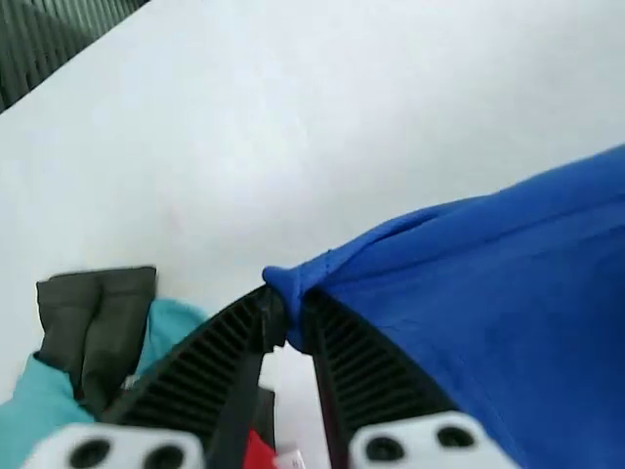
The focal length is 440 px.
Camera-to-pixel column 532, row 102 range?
About 24.1 centimetres
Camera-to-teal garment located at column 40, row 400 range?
About 28.8 centimetres
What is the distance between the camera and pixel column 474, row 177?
About 24.9 centimetres
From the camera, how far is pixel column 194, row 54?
About 32.4 centimetres
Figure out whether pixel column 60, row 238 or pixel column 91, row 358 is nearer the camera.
Pixel column 91, row 358
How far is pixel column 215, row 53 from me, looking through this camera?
About 31.7 centimetres
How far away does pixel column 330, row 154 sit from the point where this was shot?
About 28.0 centimetres
